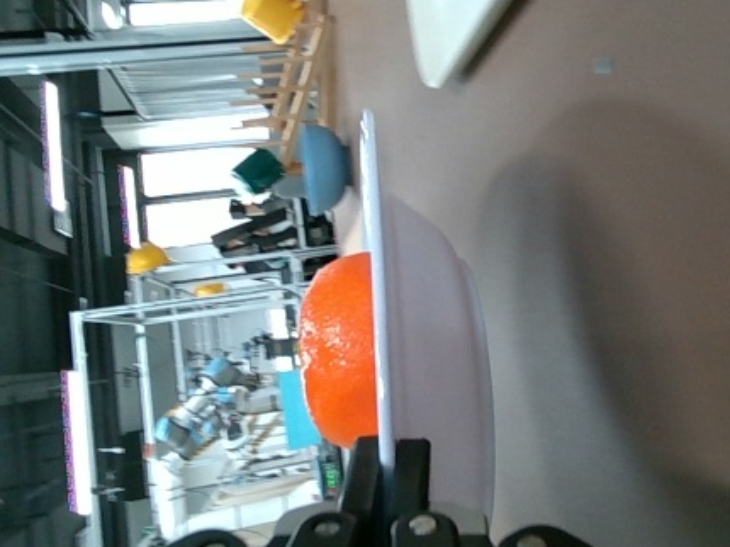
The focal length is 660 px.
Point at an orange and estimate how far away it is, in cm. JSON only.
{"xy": [340, 350], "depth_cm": 22.2}
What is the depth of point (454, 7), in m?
0.344
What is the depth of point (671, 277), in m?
0.191
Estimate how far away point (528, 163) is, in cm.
28.5
